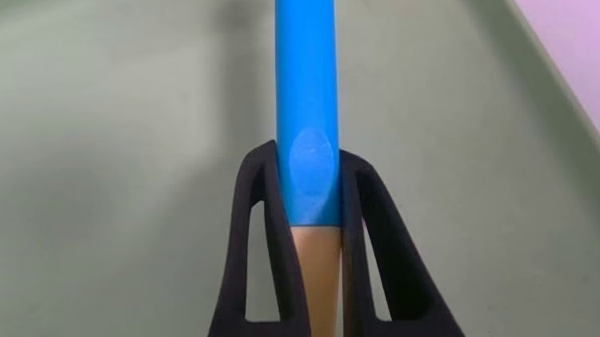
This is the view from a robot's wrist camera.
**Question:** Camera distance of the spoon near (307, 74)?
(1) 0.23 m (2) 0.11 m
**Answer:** 2

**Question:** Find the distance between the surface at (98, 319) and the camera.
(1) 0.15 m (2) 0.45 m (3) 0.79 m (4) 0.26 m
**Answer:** 1

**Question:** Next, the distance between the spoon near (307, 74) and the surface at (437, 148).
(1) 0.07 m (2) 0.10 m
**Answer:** 1

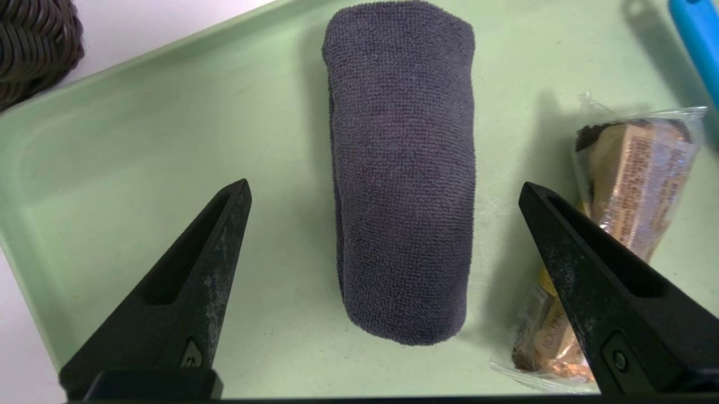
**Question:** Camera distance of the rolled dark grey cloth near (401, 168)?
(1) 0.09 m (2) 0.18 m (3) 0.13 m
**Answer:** 3

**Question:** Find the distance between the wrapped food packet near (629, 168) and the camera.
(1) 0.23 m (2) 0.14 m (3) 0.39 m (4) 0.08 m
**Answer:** 2

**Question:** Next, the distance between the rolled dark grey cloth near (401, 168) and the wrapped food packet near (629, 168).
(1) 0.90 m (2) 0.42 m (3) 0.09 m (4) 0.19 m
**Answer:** 3

